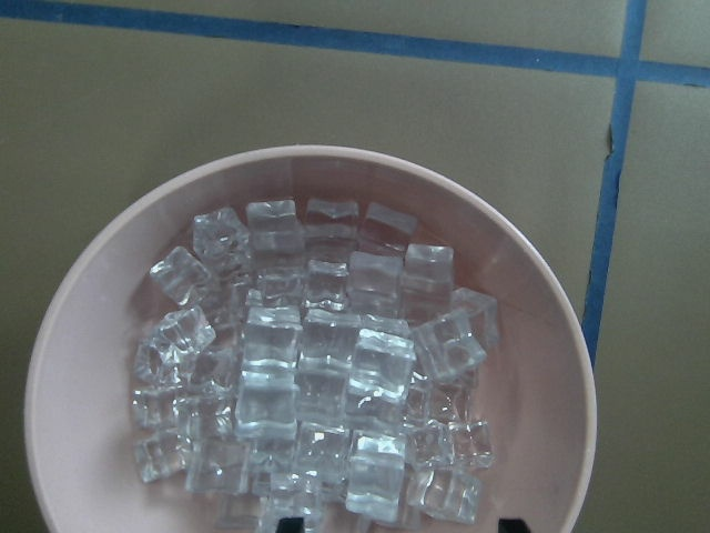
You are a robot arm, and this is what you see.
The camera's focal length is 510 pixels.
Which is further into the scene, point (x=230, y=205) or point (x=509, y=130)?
Point (x=509, y=130).

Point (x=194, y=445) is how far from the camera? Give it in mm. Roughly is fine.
231 mm.

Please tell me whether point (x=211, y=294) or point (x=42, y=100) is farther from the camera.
Point (x=42, y=100).

